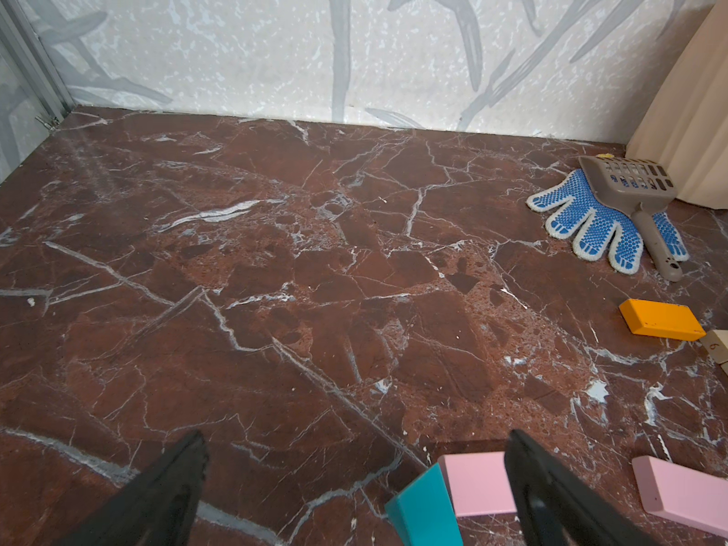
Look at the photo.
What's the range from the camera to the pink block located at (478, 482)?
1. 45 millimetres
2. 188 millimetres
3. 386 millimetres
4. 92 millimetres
2
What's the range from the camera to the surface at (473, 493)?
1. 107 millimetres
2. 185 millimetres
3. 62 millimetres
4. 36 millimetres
2
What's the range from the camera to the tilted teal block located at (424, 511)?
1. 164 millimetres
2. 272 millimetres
1
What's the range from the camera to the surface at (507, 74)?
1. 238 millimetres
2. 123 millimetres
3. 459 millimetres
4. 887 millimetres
3
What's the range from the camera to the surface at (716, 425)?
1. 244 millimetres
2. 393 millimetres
1
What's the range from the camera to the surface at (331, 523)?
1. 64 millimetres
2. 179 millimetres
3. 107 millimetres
2
